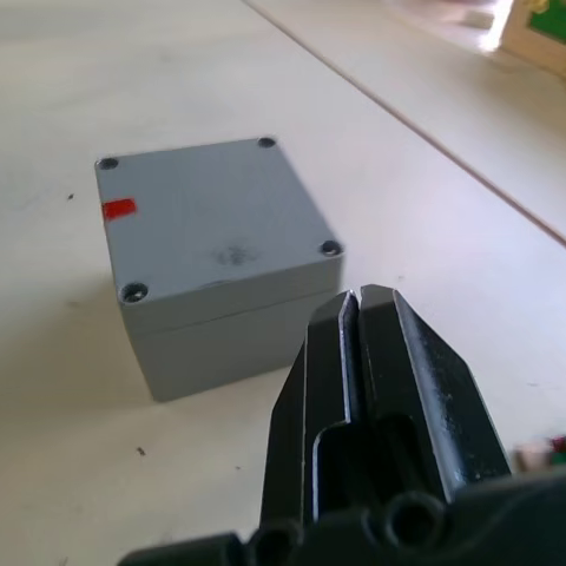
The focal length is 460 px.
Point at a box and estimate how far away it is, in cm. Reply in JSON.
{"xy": [226, 256], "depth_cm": 13.3}
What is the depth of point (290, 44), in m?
0.365
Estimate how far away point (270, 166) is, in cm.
16.5
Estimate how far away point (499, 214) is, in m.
0.237
